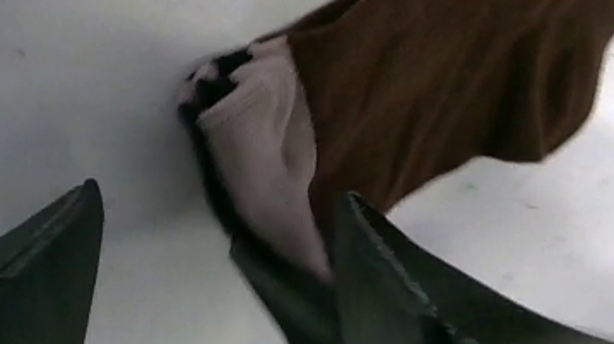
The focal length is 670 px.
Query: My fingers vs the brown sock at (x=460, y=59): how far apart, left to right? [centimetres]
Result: right 7.1
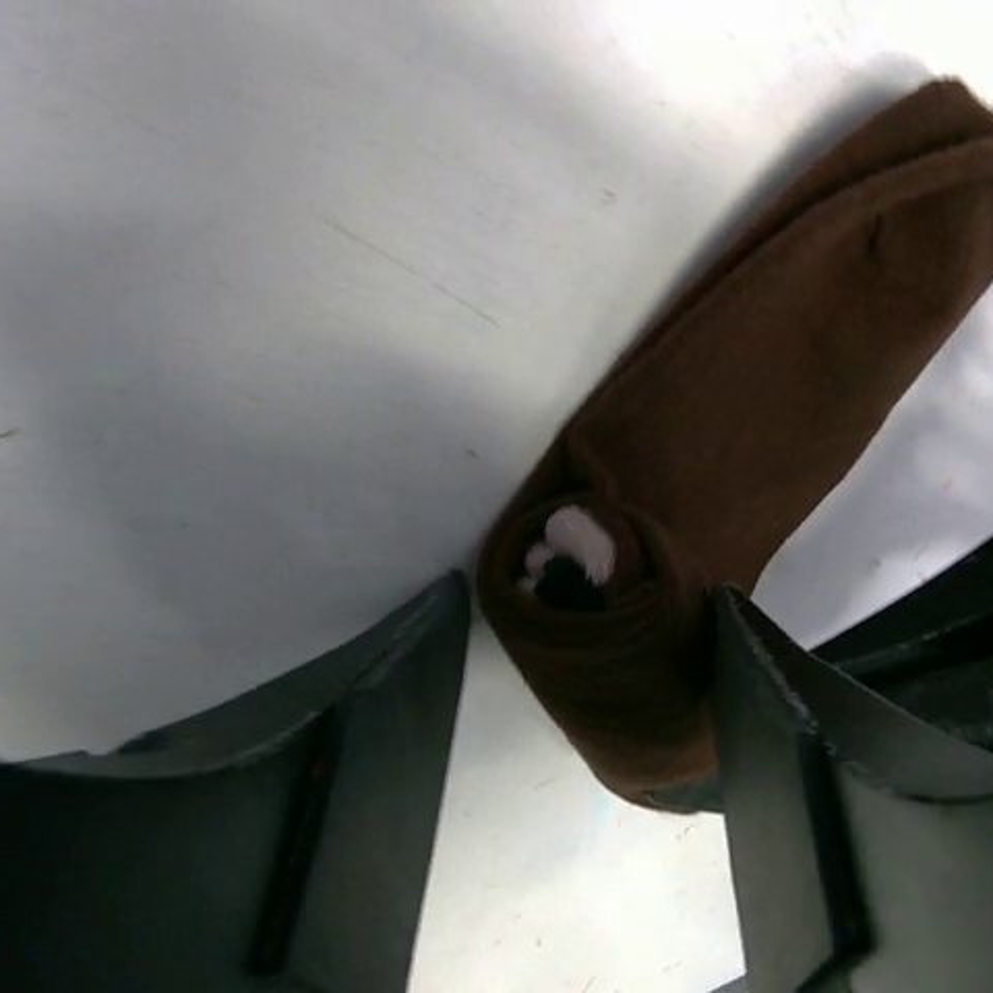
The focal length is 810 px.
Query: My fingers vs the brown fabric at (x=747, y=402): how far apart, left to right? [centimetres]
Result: right 3.3
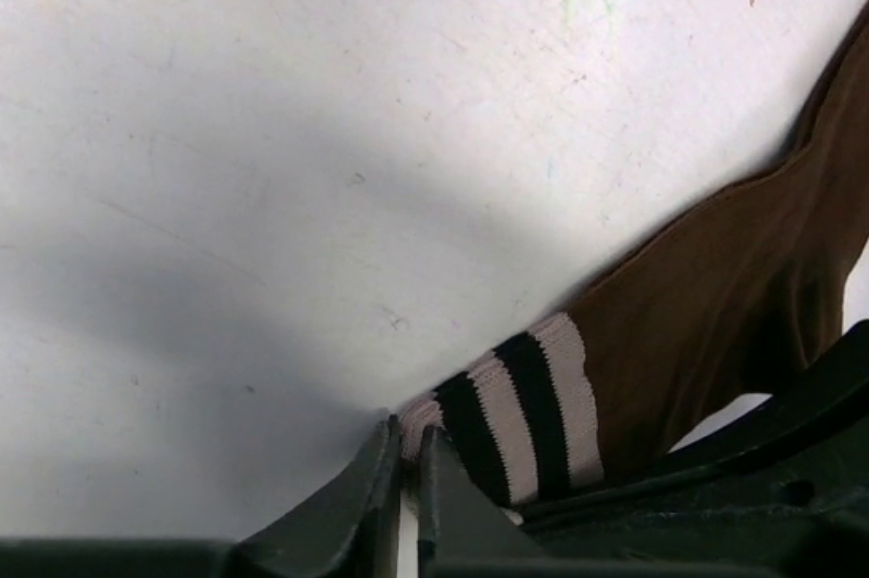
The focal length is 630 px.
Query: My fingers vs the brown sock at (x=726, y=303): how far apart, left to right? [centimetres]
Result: right 9.6
